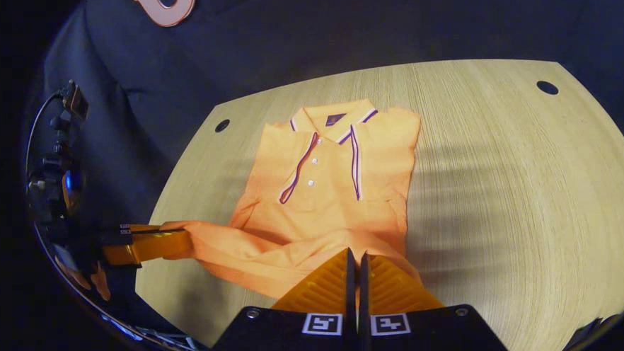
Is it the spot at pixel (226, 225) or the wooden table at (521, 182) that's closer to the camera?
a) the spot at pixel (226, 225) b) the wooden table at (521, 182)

b

